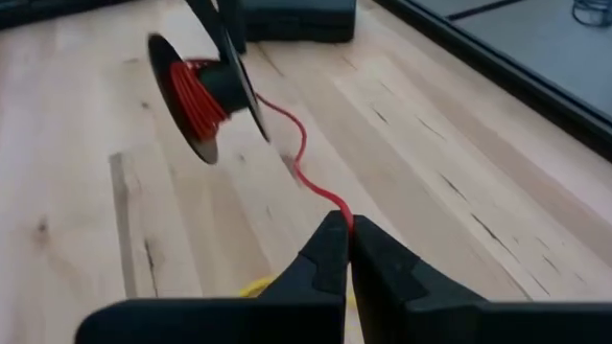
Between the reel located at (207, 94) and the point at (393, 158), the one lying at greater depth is the point at (393, 158).
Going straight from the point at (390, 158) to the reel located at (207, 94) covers 166 millimeters.
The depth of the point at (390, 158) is 274 millimeters.
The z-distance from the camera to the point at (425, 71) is 349 millimeters.
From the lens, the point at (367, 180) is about 261 millimeters away.
